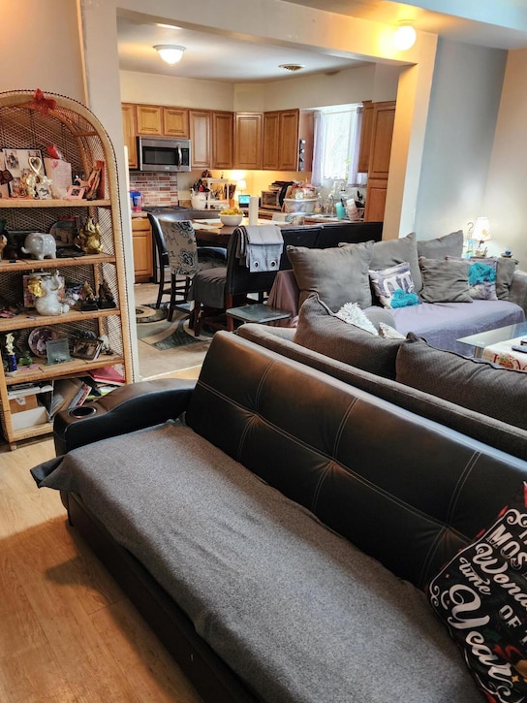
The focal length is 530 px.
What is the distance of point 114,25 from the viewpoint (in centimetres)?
282

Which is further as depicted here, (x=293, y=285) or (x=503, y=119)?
(x=503, y=119)

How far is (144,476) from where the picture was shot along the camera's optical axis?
5.84ft

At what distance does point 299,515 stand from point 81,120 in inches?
95.2

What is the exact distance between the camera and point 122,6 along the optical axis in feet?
9.34

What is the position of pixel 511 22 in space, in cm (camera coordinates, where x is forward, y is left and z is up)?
(422, -189, 250)

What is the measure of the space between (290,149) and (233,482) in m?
6.54

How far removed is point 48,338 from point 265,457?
1826 millimetres

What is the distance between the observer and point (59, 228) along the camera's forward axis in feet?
9.78

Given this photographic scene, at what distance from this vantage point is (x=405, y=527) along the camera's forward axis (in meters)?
1.36

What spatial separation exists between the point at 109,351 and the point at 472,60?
4.11 metres

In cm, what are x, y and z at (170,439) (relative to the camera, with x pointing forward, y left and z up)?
(205, 36, -35)

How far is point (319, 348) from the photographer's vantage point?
2015 mm

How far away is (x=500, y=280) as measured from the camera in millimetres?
4635

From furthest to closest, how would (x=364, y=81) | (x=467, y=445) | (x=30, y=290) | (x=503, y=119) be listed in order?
(x=364, y=81), (x=503, y=119), (x=30, y=290), (x=467, y=445)

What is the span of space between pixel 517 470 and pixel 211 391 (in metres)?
1.17

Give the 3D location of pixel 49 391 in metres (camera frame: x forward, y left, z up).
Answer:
(2.92, 1.19, -0.22)

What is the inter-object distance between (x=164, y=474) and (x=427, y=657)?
1.00m

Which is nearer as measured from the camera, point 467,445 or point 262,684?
point 262,684

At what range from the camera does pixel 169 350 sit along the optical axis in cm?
441

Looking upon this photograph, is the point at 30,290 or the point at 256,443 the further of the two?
the point at 30,290

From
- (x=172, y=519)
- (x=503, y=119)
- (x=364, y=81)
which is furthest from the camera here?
(x=364, y=81)

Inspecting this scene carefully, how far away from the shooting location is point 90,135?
9.27ft
